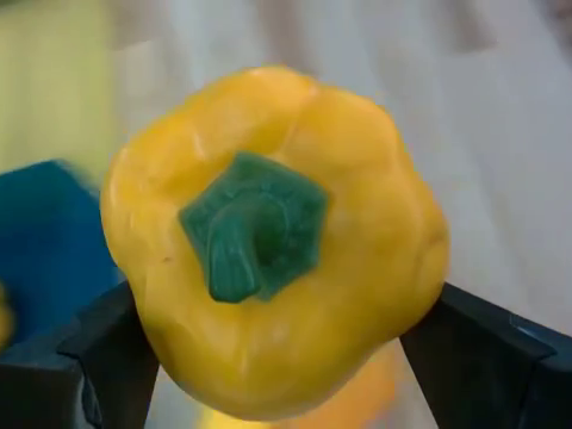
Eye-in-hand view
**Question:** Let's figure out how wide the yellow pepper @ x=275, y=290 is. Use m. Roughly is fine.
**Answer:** It measures about 0.06 m.

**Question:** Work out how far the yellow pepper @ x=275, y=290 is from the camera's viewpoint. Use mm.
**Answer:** 68 mm, roughly.

